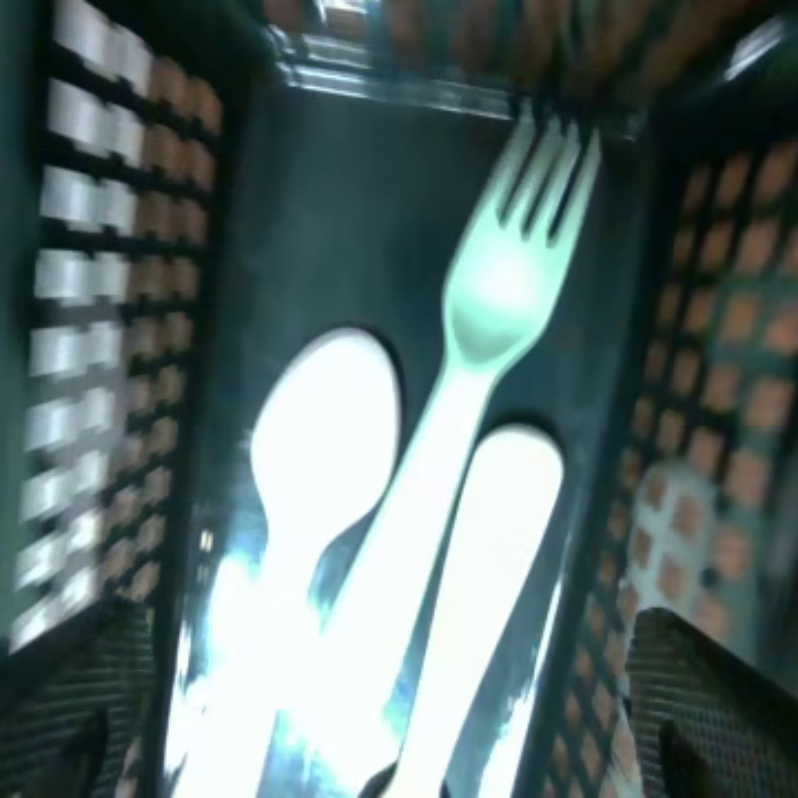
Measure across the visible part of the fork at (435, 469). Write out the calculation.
Actual span ≈ 15.5 cm
Opposite edges: (344, 721), (560, 127)
Span in pixels = √((560 − 344)² + (721 − 127)²) = 632 px
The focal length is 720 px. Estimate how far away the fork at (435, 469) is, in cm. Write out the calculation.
Depth = focal length × actual span ÷ span in pixels = 720 × 15.5 ÷ 632 = 17.7 cm
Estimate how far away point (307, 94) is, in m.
0.165
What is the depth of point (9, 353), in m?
0.104
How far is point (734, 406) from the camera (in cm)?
12.3
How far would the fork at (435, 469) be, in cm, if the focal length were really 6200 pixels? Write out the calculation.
Depth = focal length × actual span ÷ span in pixels = 6200 × 15.5 ÷ 632 = 152.1 cm
